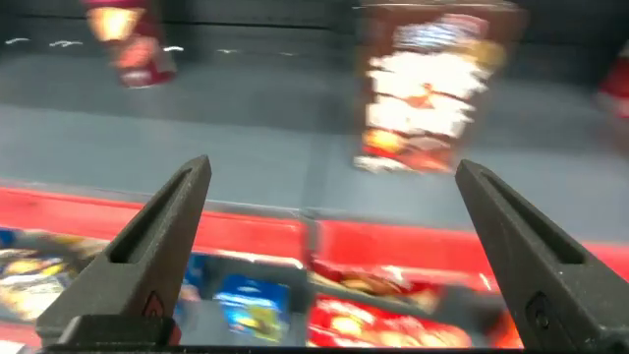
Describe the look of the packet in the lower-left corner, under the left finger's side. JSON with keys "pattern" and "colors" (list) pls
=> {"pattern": "blurry printed graphics", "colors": ["dark", "white", "yellow"]}
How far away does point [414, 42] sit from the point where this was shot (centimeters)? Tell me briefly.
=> 24.3 cm, roughly.
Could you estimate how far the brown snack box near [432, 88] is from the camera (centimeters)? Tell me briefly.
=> It's 26.3 cm away.
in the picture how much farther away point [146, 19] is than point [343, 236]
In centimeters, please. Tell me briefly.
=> Depth difference is 12.4 cm.
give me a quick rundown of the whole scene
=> Two dark gripper fingers reach in from the bottom corners toward a dark grey surface with a few packages standing on it, including a brown one with a busy printed front. Nearer the camera are red-edged compartments holding colorful packets, some blue and some red. Most of the background is out of focus.
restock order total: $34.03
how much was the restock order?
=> $34.03
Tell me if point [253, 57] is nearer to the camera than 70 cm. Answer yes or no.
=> Yes.
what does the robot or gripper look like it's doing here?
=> picking or stocking packaged goods
